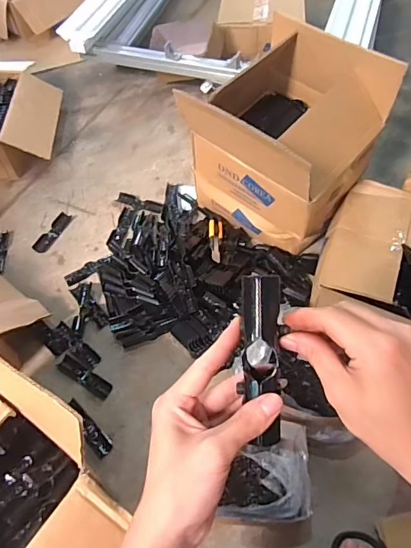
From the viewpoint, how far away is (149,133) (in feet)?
4.314

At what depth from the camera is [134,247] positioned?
3.481 feet

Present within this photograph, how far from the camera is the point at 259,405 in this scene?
334mm

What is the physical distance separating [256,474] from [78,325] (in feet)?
1.549

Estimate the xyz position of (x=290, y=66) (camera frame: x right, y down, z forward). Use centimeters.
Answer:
(18.9, -46.4, 97.5)

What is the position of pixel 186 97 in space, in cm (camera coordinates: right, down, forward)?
(-3.6, -32.8, 81.0)

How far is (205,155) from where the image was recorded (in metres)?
0.955

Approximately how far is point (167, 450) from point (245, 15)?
4.658 ft

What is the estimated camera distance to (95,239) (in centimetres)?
111.2

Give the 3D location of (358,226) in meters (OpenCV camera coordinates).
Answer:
(0.324, -0.103, 0.942)

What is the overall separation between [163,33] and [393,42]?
0.781 m

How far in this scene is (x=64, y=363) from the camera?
0.929 m

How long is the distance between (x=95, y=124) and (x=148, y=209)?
406 millimetres

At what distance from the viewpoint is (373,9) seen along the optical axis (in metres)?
1.267

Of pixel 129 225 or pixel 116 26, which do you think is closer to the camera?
pixel 129 225

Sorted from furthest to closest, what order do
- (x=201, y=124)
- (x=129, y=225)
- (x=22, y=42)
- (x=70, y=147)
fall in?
(x=22, y=42) > (x=70, y=147) > (x=129, y=225) > (x=201, y=124)

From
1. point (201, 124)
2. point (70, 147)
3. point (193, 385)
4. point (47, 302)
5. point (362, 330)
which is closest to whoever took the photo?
point (362, 330)

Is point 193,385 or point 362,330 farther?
point 193,385

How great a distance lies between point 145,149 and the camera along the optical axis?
50.54 inches

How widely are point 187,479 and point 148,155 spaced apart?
1087 millimetres

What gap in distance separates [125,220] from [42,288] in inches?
10.55

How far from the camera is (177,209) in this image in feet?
3.707
